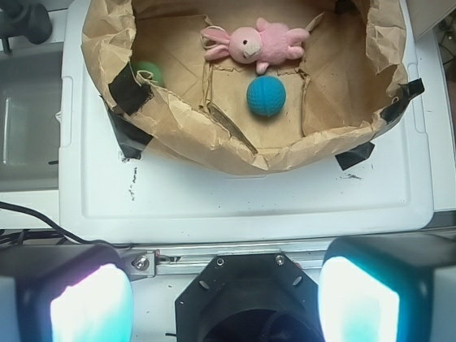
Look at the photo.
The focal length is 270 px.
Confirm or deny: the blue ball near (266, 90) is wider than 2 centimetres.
Yes.

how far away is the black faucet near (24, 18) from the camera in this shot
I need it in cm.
28.0 centimetres.

